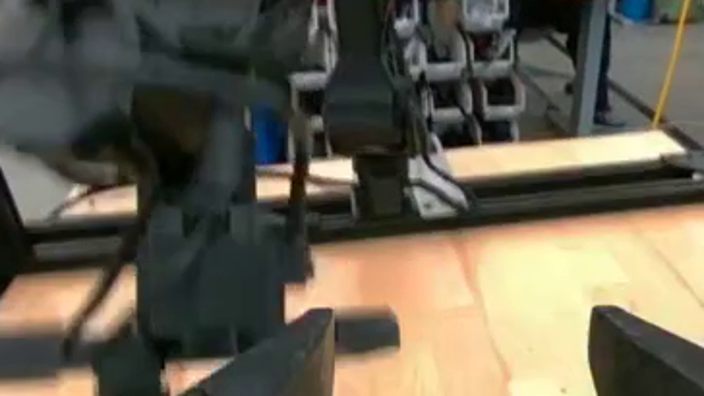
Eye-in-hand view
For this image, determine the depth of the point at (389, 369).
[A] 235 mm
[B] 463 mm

B

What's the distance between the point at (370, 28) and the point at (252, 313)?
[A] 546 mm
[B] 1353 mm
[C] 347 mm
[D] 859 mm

C

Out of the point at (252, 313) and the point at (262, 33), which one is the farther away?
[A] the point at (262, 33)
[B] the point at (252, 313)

A

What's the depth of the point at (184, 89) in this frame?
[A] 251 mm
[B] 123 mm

A

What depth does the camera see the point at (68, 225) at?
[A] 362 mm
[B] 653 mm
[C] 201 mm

B

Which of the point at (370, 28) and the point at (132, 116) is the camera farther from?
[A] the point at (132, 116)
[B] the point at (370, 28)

B

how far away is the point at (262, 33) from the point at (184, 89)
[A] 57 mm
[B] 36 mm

A

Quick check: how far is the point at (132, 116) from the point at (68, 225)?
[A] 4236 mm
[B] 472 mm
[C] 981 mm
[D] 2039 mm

B

